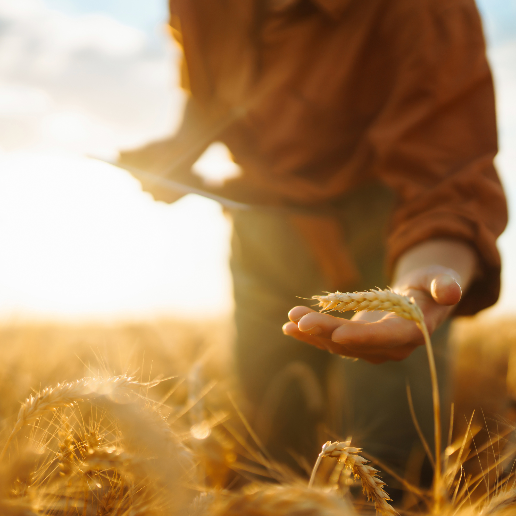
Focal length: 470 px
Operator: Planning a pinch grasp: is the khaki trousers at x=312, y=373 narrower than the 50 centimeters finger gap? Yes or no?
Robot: yes
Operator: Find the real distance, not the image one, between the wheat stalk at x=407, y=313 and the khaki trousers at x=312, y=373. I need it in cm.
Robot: ~57.8 centimeters
